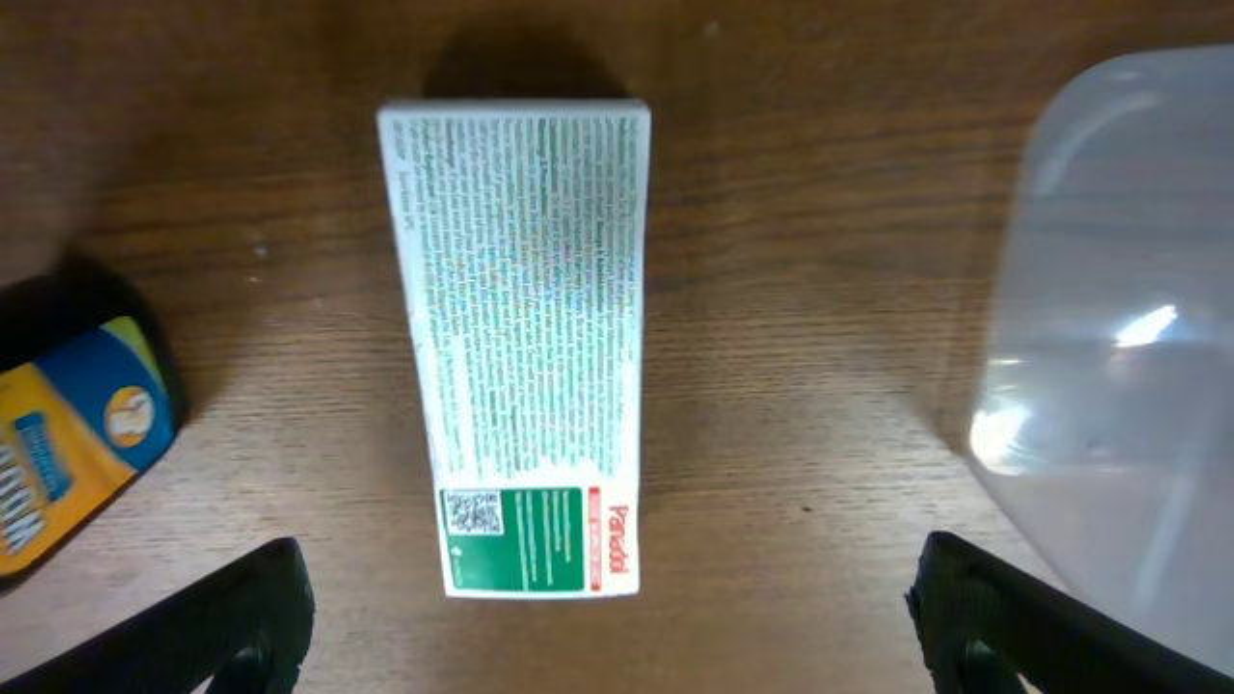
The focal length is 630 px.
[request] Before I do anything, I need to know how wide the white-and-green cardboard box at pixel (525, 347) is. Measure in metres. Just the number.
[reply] 0.050
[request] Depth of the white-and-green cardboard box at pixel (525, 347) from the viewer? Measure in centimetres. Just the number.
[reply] 13.6
